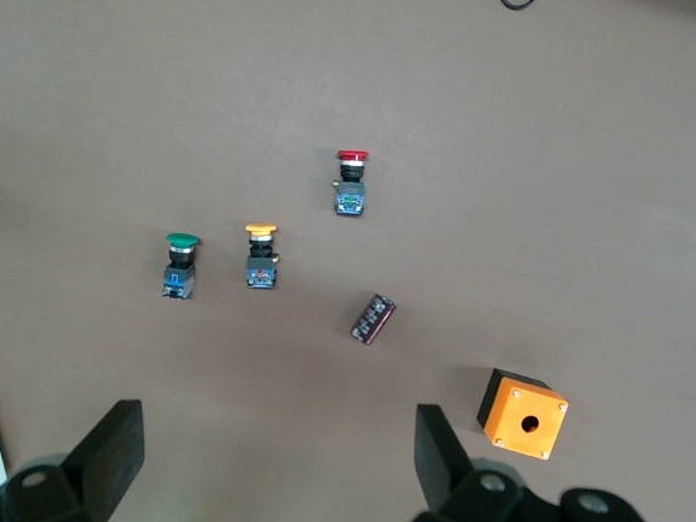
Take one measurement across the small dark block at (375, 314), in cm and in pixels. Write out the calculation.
True span: about 6.4 cm
Edges: (358, 340), (386, 299)
Span in pixels = sqrt((386 - 358)^2 + (340 - 299)^2) = 50 px
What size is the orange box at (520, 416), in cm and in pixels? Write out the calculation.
True span: about 9.0 cm
Edges: (509, 449), (533, 380)
Span in pixels = sqrt((533 - 509)^2 + (449 - 380)^2) = 73 px
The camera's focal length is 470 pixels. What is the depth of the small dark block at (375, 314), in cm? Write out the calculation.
Distance from the camera = focal length * true span / span in pixels = 470 * 6.4 / 50 = 60.2 cm
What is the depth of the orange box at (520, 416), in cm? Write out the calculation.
Distance from the camera = focal length * true span / span in pixels = 470 * 9.0 / 73 = 57.9 cm
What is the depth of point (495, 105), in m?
0.577
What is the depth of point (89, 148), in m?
0.599
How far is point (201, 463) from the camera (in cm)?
64.3
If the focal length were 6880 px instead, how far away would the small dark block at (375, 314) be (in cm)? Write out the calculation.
Distance from the camera = focal length * true span / span in pixels = 6880 * 6.4 / 50 = 880.6 cm
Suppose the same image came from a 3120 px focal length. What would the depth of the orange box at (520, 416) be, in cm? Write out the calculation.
Distance from the camera = focal length * true span / span in pixels = 3120 * 9.0 / 73 = 384.7 cm
